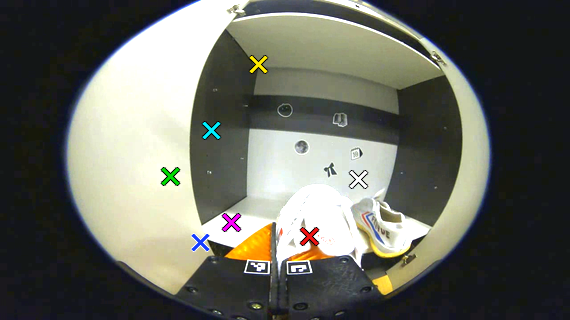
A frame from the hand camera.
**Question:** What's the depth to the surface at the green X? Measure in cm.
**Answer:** 11.4 centimeters

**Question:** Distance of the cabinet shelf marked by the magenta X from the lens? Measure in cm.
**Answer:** 23.2 centimeters

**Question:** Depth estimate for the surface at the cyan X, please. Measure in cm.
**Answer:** 19.4 centimeters

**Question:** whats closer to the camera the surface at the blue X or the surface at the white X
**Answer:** the surface at the blue X

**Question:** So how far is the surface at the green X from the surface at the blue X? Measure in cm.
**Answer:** 12.7 centimeters

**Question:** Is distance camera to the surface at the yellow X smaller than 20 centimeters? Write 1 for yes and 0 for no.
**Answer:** 0

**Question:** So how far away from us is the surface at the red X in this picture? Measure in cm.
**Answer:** 10.5 centimeters

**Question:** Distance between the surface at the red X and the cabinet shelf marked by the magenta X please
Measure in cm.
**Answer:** 18.4 centimeters

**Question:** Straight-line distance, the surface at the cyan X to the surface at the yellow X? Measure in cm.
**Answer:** 28.5 centimeters

